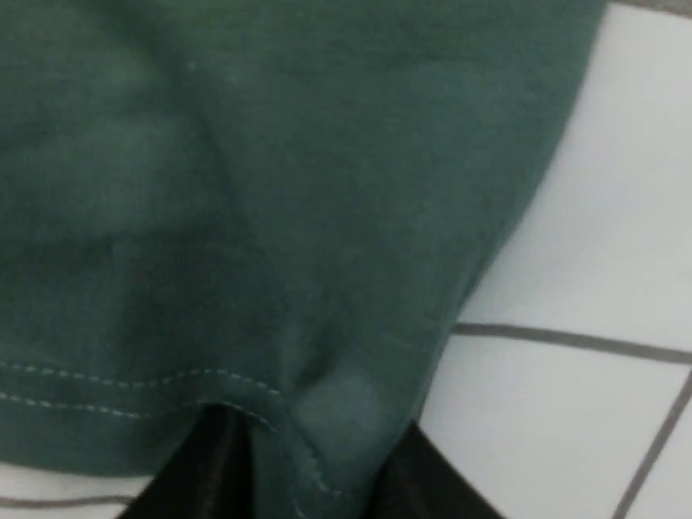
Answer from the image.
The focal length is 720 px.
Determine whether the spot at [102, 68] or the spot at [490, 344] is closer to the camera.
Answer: The spot at [102, 68]
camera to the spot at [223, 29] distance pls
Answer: 0.085 m
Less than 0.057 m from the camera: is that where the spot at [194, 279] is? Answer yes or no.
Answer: No
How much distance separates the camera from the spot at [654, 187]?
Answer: 0.099 m
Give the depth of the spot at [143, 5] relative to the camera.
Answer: 0.084 m
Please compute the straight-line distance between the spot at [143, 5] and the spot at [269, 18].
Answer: 0.015 m
